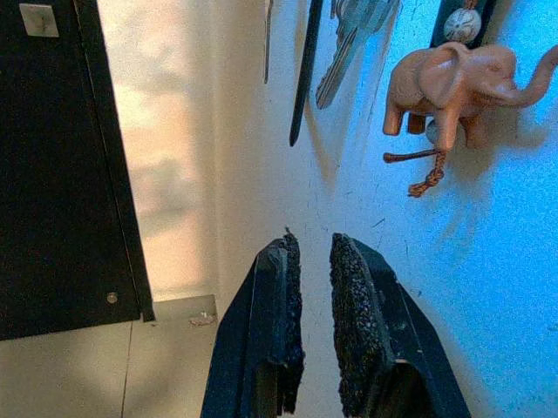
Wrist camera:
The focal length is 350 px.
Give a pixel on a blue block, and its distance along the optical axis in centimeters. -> can't see any blue block
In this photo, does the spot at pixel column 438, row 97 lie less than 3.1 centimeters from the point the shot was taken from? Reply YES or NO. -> NO
